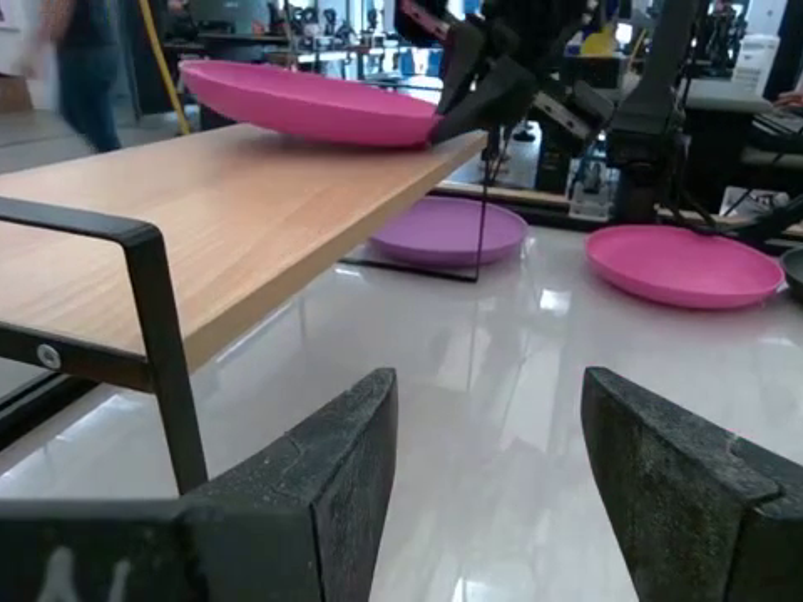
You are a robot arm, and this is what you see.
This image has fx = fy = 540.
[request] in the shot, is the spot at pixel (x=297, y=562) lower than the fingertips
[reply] Yes
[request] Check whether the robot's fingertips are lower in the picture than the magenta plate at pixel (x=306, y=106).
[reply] Yes
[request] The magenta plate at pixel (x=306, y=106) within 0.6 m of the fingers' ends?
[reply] Yes
